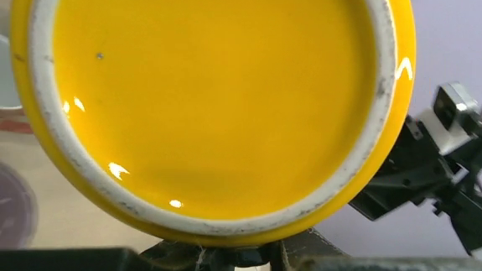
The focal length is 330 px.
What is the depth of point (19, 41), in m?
0.069
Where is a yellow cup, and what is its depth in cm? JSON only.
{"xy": [215, 79], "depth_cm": 7.5}
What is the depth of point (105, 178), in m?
0.072
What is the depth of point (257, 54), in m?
0.074
